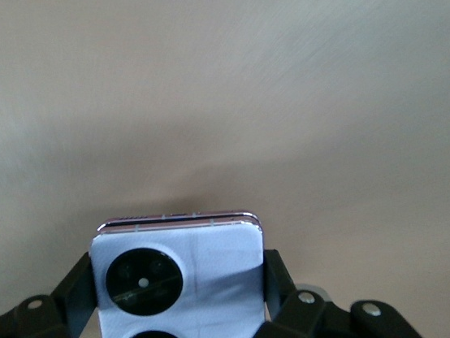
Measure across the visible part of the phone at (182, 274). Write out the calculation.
Actual size: about 7.1 cm
Opposite edges: (94, 276), (263, 274)
Size in the image = sqrt((263 - 94)^2 + (276 - 274)^2) = 169 px
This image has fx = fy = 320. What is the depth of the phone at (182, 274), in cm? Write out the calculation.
Depth = focal length * actual size / size in the image = 320 * 7.1 / 169 = 13.4 cm
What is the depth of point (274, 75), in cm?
20.6
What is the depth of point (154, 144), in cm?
20.9
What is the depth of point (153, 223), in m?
0.13
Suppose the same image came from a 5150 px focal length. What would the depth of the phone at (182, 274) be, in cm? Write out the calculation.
Depth = focal length * actual size / size in the image = 5150 * 7.1 / 169 = 216.4 cm
